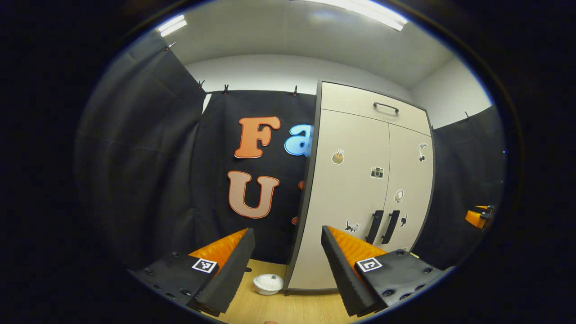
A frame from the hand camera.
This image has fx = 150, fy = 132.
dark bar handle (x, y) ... (385, 106)
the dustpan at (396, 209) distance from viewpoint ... dustpan not visible
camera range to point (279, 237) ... 727 millimeters
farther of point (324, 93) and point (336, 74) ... point (336, 74)
